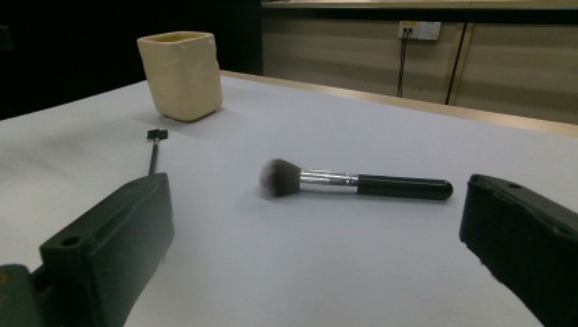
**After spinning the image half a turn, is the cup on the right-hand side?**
Yes.

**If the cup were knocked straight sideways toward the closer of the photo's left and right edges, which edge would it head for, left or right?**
Left.

